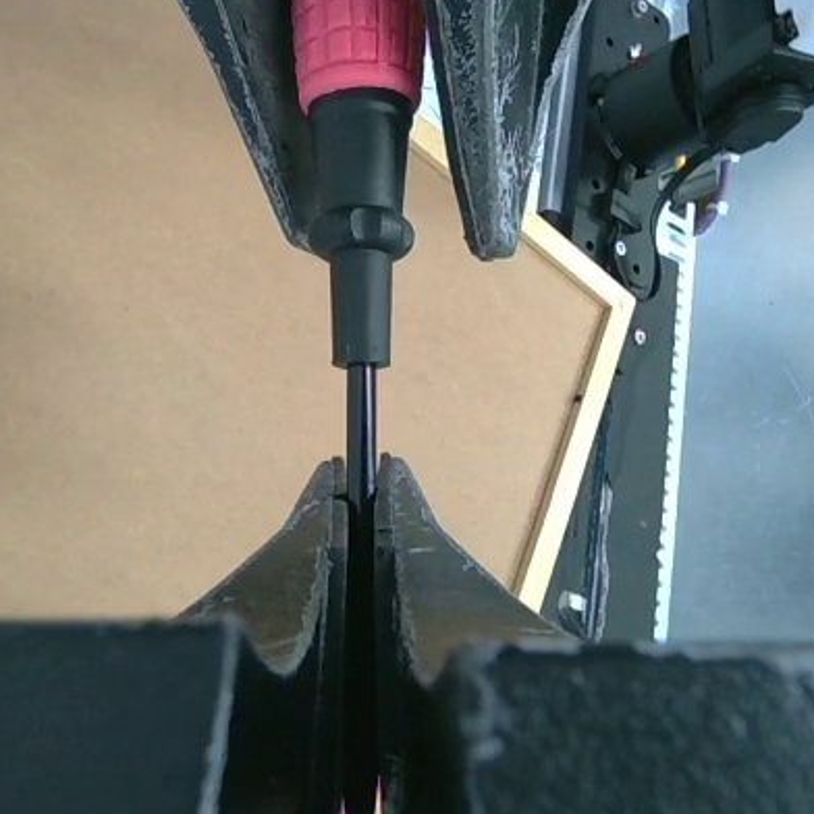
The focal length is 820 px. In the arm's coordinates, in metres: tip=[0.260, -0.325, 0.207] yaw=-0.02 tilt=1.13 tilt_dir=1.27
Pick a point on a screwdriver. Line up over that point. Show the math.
Screwdriver: at (358, 28)
Going straight down, the gripper lands at: (118, 505)
Offset right in the image ≈ -0.020 m (as if seen from straight overhead; perspective puts the point's pixel right of the landing spot)
Offset up in the image ≈ 0.065 m
Image right, in the arm's axes = (cos(yaw), sin(yaw)) = (cos(-0.02), sin(-0.02)) = (1.000, -0.020)
Image up, in the arm's axes = (-sin(yaw), cos(yaw)) = (0.020, 1.000)
Move = offset right · image right + offset up · image up = -0.020 · (1.000, -0.020) + 0.065 · (0.020, 1.000) = (-0.019, 0.065) m
Target = tip + move = (0.260, -0.325) + (-0.019, 0.065) = (0.241, -0.260) m
Length of the move = √((-0.019)² + 0.065²) = 0.068 m
Lined up already (within 0.02 m)? 0.068 ≥ 0.02, so no
